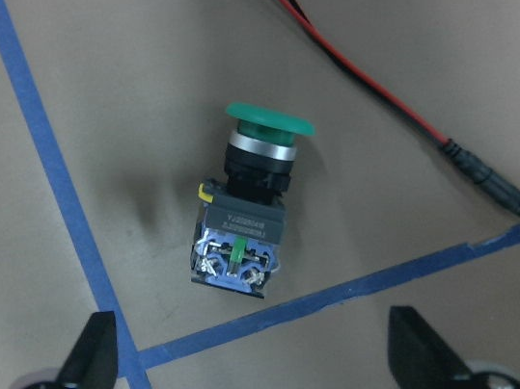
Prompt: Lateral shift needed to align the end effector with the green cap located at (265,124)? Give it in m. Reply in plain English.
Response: Looks like 0.008 metres to the right.

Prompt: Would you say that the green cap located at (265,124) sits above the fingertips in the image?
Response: Yes.

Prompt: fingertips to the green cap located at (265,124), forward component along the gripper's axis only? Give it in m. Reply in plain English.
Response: 0.024 metres from the fingertips.

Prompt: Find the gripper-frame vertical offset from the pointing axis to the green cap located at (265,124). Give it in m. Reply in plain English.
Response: 0.069 metres up in the tool frame.

